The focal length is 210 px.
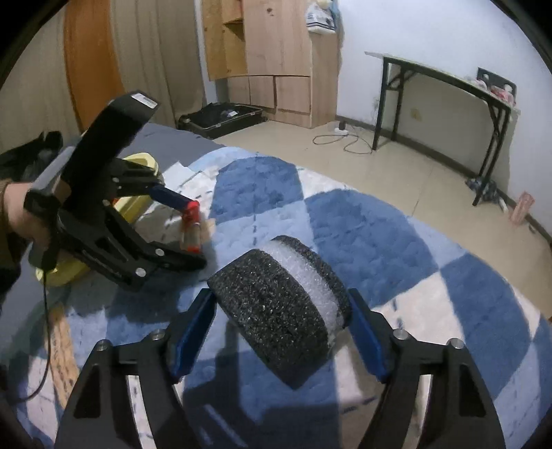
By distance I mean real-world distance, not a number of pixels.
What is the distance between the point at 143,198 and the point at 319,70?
1.739m

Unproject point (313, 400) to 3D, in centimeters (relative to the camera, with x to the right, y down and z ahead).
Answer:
(2.2, 10.3, 10.4)

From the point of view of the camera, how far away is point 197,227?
0.204 m

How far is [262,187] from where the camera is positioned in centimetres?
24.3

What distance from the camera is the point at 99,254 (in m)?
0.107

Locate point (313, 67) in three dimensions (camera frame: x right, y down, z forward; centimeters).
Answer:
(27.0, -129.8, 126.3)

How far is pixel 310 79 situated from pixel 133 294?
1.758m

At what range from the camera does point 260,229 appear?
0.200 m

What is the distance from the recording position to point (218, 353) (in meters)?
0.130

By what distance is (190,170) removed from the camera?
0.962 feet

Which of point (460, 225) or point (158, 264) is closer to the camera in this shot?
point (158, 264)

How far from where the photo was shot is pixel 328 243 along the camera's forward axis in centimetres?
17.9

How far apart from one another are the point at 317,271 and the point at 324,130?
1.792 metres

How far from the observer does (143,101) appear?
109mm

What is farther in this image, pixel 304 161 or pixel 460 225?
pixel 304 161

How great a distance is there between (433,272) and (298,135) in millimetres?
1620

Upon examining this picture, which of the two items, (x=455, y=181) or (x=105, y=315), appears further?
(x=455, y=181)

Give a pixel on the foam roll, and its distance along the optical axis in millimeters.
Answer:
[281, 311], 94 millimeters
